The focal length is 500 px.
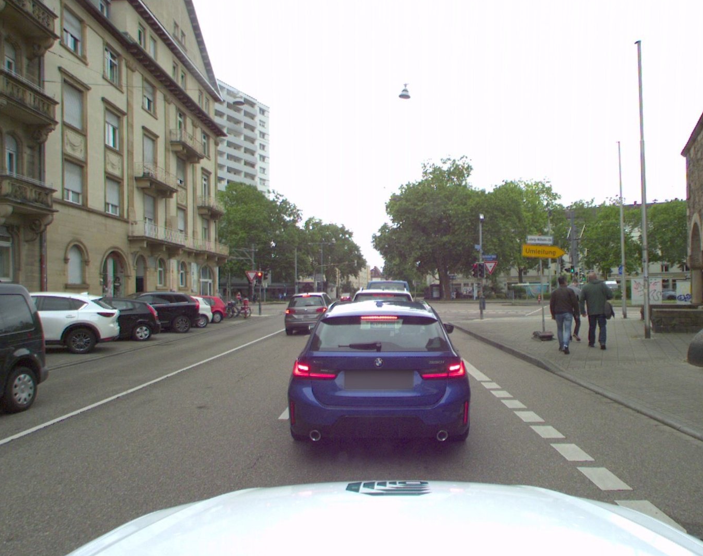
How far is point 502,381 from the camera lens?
8399 mm

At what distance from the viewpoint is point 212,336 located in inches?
788

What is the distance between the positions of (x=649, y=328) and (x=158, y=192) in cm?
2898

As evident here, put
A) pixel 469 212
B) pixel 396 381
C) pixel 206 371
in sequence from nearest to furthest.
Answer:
pixel 396 381, pixel 206 371, pixel 469 212

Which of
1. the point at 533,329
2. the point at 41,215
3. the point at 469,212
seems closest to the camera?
the point at 533,329

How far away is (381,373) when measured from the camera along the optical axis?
4.41 metres

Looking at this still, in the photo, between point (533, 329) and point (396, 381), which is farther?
point (533, 329)

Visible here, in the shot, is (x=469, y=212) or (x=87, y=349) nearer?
(x=87, y=349)

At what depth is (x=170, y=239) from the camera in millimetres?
32834

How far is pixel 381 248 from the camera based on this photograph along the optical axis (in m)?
72.7

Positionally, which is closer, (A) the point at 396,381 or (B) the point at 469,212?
(A) the point at 396,381

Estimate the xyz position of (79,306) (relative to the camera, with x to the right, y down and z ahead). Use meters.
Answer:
(-7.55, 0.79, 14.54)

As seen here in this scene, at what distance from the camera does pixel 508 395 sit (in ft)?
23.8

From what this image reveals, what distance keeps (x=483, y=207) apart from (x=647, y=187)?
54443mm

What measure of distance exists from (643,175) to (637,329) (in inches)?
199

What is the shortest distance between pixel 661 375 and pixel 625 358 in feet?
5.48

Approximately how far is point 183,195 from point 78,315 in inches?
986

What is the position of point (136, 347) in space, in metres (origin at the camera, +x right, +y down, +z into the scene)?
(-6.77, 2.18, 16.32)

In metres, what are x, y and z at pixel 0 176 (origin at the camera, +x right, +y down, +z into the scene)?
(-12.31, -3.51, 18.62)

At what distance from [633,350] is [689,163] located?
482 inches

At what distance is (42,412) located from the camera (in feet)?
23.5

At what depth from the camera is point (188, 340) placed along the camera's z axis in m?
18.9

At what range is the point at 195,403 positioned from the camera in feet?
23.6
